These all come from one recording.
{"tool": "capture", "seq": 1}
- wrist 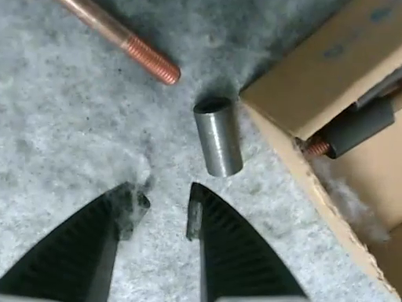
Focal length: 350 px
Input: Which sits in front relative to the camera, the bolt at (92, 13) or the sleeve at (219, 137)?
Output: bolt
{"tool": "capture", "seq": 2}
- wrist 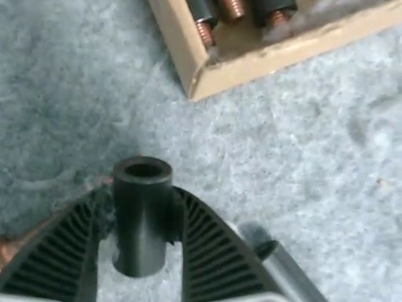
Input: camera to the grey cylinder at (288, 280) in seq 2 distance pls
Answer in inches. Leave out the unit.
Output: 5.3
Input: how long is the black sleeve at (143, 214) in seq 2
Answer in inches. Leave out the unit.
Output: 1.5
